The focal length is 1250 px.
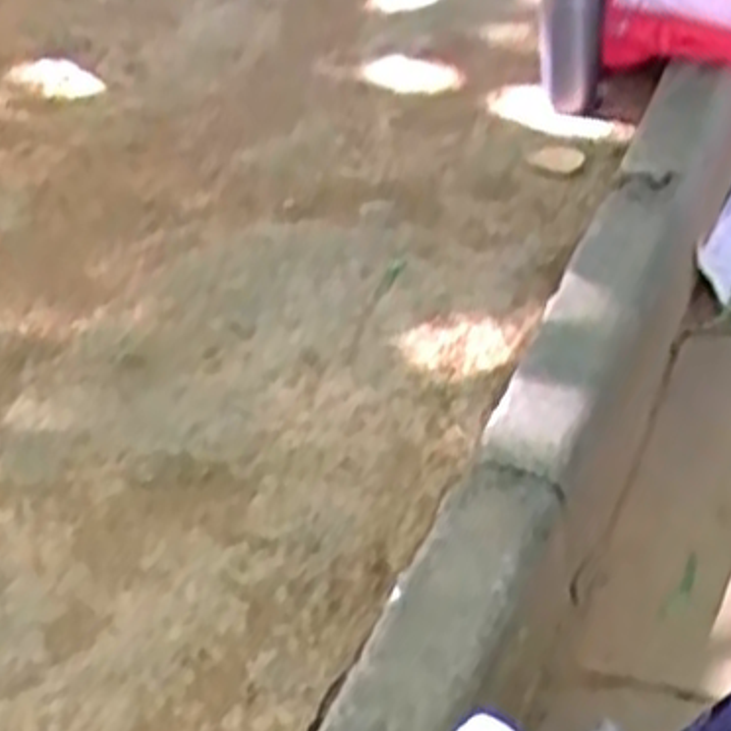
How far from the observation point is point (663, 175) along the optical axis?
4.204 feet

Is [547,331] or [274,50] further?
[274,50]

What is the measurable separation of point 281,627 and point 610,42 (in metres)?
0.88

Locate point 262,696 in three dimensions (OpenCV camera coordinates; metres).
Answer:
(-0.072, 0.231, 0.870)

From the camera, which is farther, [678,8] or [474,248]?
[678,8]

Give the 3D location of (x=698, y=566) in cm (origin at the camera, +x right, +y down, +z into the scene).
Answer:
(28.5, 17.2, 104.2)

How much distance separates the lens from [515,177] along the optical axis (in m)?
1.40

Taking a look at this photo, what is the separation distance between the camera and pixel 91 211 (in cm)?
146.5

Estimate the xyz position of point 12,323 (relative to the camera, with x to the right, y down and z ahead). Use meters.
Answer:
(-0.349, -0.040, 1.289)

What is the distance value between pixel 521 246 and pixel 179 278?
13.89 inches

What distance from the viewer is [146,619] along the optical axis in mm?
944

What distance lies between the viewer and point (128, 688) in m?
0.89

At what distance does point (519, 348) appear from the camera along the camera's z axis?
3.676 feet

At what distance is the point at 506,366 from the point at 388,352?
123 millimetres

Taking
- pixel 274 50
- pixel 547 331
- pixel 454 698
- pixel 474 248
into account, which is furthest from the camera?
pixel 274 50

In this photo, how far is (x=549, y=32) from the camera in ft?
4.73

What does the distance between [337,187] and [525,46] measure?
38.2cm

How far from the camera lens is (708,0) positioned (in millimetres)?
1495

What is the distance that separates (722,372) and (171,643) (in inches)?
23.80

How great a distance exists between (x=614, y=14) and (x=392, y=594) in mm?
849

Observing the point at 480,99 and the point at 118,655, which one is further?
the point at 480,99

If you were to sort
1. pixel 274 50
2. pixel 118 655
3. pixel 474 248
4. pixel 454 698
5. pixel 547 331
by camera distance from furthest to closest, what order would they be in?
pixel 274 50 → pixel 474 248 → pixel 547 331 → pixel 118 655 → pixel 454 698

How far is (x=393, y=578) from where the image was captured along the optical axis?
0.93 metres
